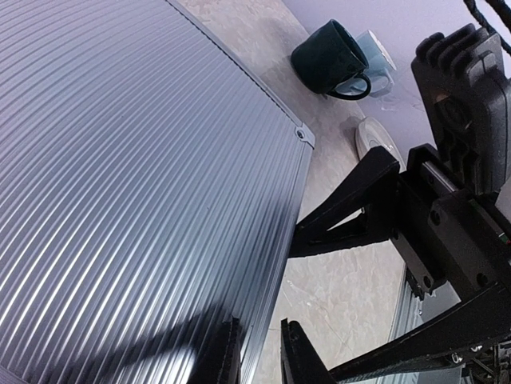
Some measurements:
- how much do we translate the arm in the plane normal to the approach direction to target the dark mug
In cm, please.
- right by 9.8 centimeters and up by 9.7 centimeters
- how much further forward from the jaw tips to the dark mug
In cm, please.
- approximately 32.3 centimeters
